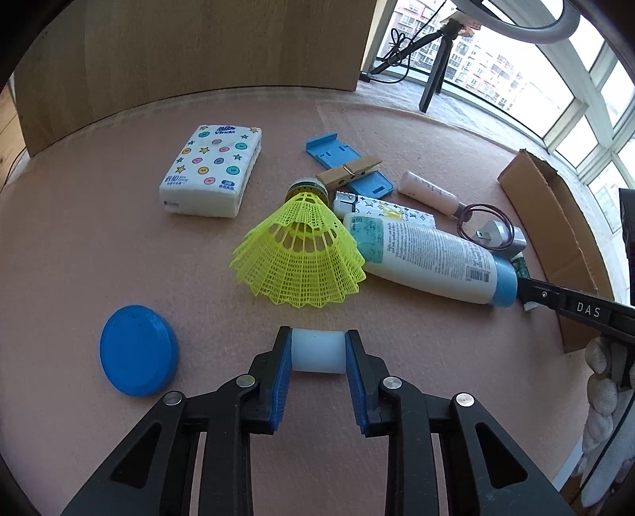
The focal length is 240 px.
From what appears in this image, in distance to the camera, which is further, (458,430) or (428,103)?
(428,103)

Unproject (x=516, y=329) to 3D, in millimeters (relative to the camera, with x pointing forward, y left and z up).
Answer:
(160, -175, -51)

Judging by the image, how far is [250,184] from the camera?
16.6 centimetres

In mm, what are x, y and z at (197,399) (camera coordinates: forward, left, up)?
(71, 44, -46)

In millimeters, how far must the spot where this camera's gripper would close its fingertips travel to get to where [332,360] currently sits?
20

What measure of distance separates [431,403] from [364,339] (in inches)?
2.61

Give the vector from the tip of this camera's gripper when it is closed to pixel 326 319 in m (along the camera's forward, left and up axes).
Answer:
(0.005, -0.004, 0.008)

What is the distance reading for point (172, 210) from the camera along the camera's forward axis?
137 mm

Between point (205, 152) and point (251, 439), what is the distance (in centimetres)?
17.3

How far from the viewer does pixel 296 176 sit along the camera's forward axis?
0.581 ft

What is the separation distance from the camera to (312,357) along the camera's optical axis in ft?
0.374

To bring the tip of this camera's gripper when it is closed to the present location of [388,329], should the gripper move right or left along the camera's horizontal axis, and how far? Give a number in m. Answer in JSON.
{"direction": "right", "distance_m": 0.042}

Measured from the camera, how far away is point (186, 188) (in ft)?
0.403

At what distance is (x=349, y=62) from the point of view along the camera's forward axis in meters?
0.236

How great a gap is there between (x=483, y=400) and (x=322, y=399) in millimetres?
121

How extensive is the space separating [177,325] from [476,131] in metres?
0.506

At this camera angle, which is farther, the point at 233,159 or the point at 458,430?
the point at 233,159

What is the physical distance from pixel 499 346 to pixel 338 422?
0.459 ft

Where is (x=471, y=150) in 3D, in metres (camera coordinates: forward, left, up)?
(0.274, -0.222, 0.177)

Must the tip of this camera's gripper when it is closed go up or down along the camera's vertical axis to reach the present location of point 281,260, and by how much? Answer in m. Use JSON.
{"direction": "up", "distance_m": 0.041}

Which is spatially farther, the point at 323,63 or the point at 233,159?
the point at 323,63

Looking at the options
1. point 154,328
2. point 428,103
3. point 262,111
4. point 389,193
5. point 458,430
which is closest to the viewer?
point 458,430

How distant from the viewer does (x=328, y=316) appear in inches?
5.36

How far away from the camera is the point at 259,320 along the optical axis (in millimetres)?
128

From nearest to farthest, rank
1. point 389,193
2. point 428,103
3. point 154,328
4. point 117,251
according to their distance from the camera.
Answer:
point 154,328 < point 117,251 < point 389,193 < point 428,103

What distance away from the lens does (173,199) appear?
5.07 inches

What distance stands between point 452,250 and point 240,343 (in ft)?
0.458
